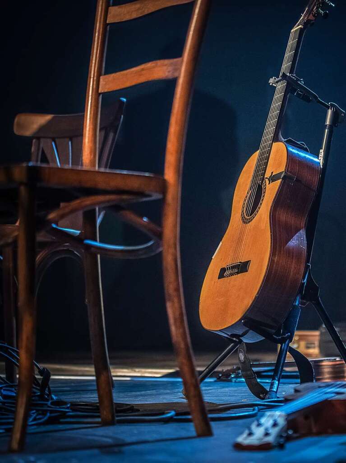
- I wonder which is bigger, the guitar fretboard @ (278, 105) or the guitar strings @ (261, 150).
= guitar strings
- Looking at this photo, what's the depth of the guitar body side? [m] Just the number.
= 2.14
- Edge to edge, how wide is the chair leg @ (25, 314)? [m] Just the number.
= 0.03
